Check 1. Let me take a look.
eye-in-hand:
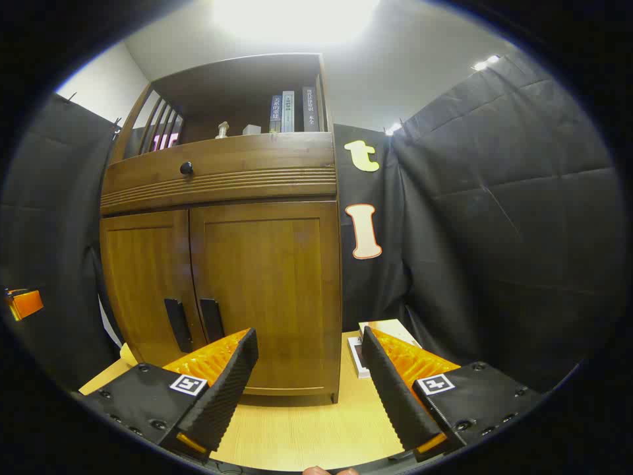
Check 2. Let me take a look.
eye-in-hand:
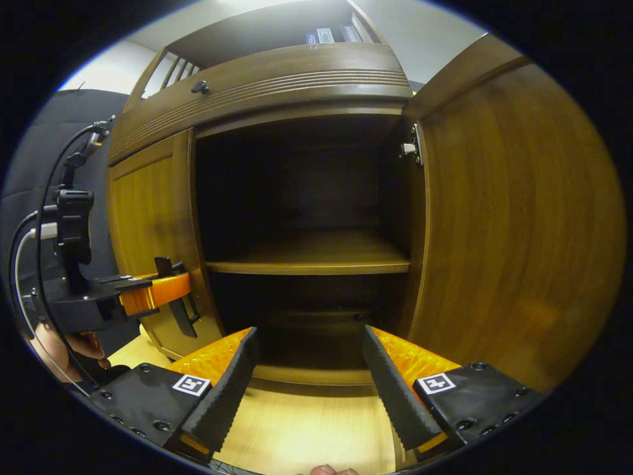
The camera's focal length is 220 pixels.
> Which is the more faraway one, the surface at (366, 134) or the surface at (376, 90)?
the surface at (366, 134)
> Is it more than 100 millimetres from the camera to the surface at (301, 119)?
yes
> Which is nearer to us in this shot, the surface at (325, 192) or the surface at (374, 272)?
the surface at (374, 272)
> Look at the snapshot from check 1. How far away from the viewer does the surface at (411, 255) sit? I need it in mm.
1024 millimetres
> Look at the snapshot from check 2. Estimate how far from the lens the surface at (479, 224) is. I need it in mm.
115 millimetres
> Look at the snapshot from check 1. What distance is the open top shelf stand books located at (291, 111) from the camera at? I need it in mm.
491 millimetres
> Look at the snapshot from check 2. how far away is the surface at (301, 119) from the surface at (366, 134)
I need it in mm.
168 millimetres
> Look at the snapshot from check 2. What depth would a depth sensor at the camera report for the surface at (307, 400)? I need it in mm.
351 millimetres
